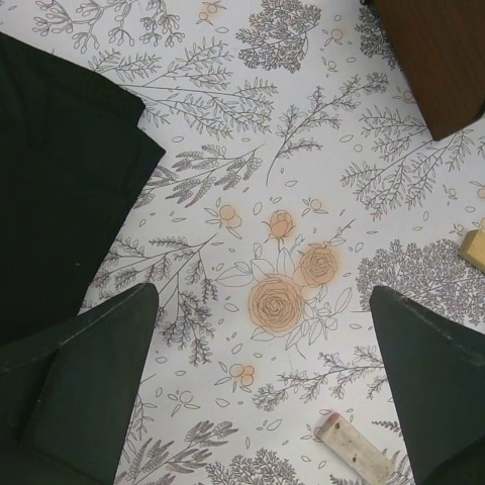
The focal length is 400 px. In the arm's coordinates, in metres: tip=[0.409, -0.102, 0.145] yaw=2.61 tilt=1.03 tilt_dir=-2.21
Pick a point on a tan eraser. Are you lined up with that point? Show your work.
Tan eraser: pixel (480, 250)
Where the gripper would land, going straight down: (232, 297)
Offset right in the image ≈ 0.180 m
Offset up in the image ≈ 0.035 m
Image right, in the arm's axes = (cos(yaw), sin(yaw)) = (cos(2.61), sin(2.61)) = (-0.862, 0.507)
Image up, in the arm's axes = (-sin(yaw), cos(yaw)) = (-0.507, -0.862)
Move = offset right · image right + offset up · image up = 0.180 · (-0.862, 0.507) + 0.035 · (-0.507, -0.862) = (-0.173, 0.061) m
New position = tip + move = (0.409, -0.102) + (-0.173, 0.061) = (0.236, -0.041) m
Distance to move = √((-0.173)² + 0.061²) = 0.183 m
Lined up (within 0.02 m)? 0.183 ≥ 0.02, so no
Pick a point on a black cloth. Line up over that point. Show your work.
Black cloth: pixel (54, 164)
Where the gripper would land, going straight down: (232, 297)
Offset right in the image ≈ -0.115 m
Offset up in the image ≈ 0.082 m
Image right, in the arm's axes = (cos(yaw), sin(yaw)) = (cos(2.61), sin(2.61)) = (-0.862, 0.507)
Image up, in the arm's axes = (-sin(yaw), cos(yaw)) = (-0.507, -0.862)
Move = offset right · image right + offset up · image up = -0.115 · (-0.862, 0.507) + 0.082 · (-0.507, -0.862) = (0.058, -0.129) m
New position = tip + move = (0.409, -0.102) + (0.058, -0.129) = (0.467, -0.231) m
Distance to move = √(0.058² + (-0.129)²) = 0.141 m
Already lined up (within 0.02 m)? 0.141 ≥ 0.02, so no
